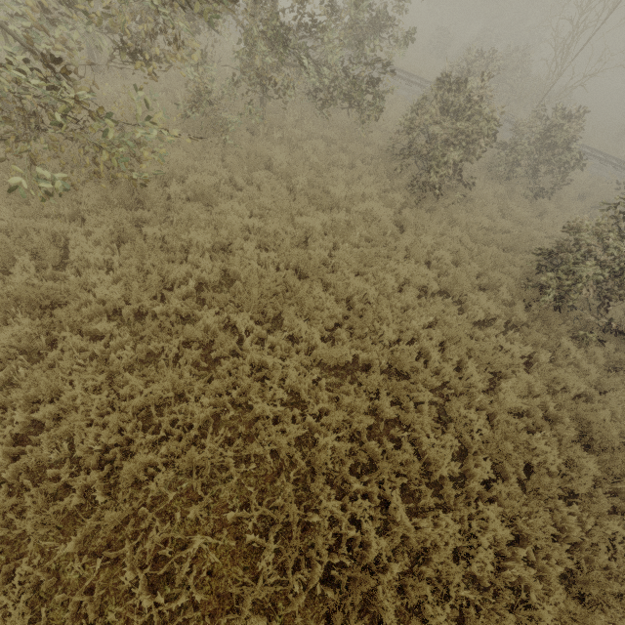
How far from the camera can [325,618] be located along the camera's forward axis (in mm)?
4277

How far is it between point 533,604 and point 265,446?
460cm

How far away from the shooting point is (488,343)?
311 inches

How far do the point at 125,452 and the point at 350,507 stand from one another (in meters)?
3.59

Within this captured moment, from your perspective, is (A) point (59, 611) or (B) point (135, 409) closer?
(A) point (59, 611)

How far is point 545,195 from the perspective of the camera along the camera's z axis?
14414 mm

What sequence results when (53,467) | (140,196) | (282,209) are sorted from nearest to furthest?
(53,467), (140,196), (282,209)

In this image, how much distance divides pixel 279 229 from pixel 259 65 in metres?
3.97

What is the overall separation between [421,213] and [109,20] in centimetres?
885

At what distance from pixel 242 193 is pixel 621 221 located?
10251 millimetres

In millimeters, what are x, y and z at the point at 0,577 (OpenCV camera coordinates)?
(-3608, 3066, 3613)

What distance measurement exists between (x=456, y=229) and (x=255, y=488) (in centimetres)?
980

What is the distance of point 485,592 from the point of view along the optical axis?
4.92m

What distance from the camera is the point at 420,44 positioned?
30.2 metres

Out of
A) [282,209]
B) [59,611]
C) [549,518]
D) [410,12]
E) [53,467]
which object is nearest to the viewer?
[59,611]

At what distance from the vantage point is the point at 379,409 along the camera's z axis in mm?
6195

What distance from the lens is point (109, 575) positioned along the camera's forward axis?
3986mm

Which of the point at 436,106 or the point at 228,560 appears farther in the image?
the point at 436,106

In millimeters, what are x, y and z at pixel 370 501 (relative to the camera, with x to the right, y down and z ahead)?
(983, 3198, 5289)

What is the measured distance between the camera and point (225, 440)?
5266 millimetres

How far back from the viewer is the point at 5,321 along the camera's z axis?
543 centimetres
